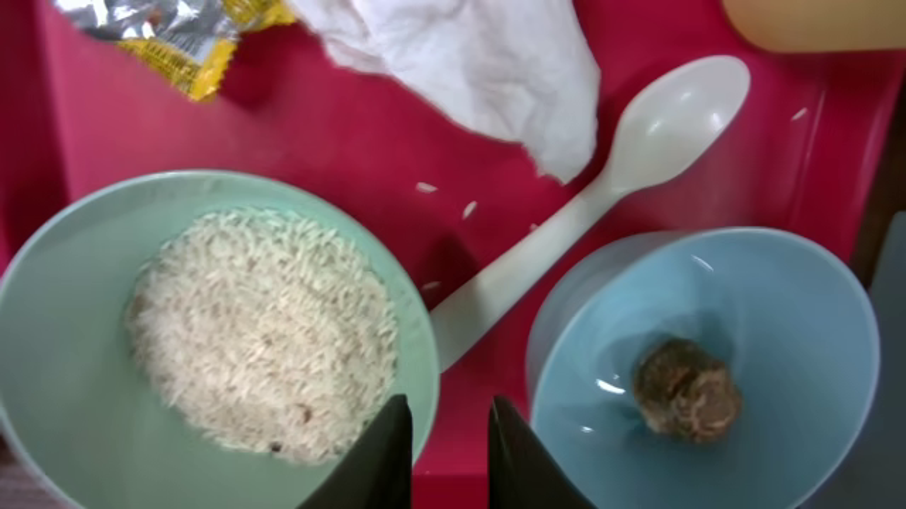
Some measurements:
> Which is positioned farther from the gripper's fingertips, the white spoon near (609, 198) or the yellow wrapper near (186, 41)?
yellow wrapper
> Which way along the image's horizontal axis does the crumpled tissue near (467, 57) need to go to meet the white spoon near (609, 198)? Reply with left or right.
right
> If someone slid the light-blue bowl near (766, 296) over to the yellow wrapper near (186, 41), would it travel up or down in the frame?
up
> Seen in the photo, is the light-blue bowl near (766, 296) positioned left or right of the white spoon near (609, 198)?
right
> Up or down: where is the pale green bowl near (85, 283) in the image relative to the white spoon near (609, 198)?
down
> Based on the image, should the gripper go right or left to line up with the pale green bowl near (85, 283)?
left
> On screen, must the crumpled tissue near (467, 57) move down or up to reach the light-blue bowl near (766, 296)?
down
